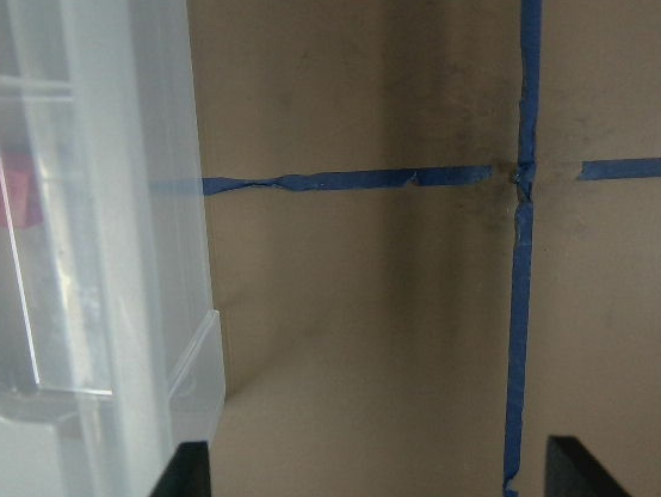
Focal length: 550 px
Question: How far away from the viewer does the point at x=408, y=7 sit? A rough figure will do. Don't use digits.
Answer: Two hundred ninety-two millimetres

Question: Which one is closer up, the point at x=593, y=492 or the point at x=199, y=333?
Answer: The point at x=593, y=492

Question: What's the distance from my viewpoint to the point at x=449, y=40? A rough figure will do. Don't use digits.
Answer: Two hundred ninety-five millimetres

Question: The point at x=647, y=370 is how far from the camera? A rough figure will do. Don't use digits.
Answer: Three hundred forty millimetres

Question: quick q: the point at x=377, y=55 under 130 millimetres from the cam?
Answer: No

Question: From where this photo was taken, how far away is the point at x=189, y=146? A rough figure will do. Don't use digits.
Answer: Three hundred seven millimetres

